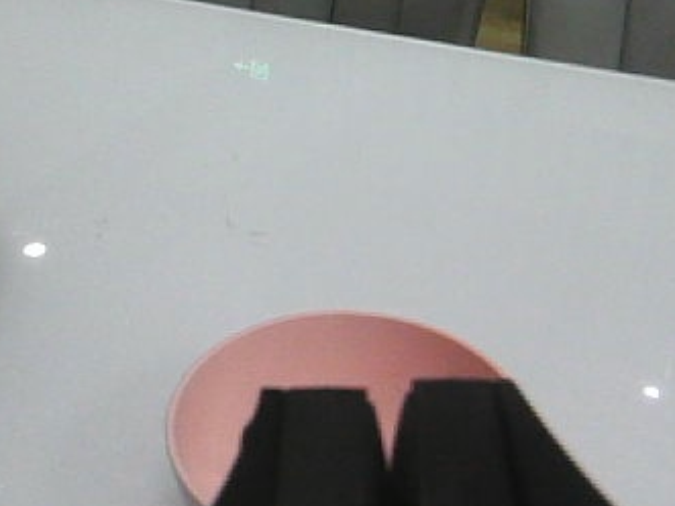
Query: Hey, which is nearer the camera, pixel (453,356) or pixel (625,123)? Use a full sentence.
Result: Between pixel (625,123) and pixel (453,356), the nearer to the camera turns out to be pixel (453,356).
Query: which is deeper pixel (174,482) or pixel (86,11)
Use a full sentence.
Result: Of the pair pixel (174,482) and pixel (86,11), the one farther out is pixel (86,11).
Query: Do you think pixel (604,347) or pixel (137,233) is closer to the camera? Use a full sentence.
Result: In the depth comparison of pixel (604,347) and pixel (137,233), the closer one is pixel (604,347).
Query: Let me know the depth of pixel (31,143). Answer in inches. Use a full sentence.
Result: From the lens, pixel (31,143) is about 27.6 in away.
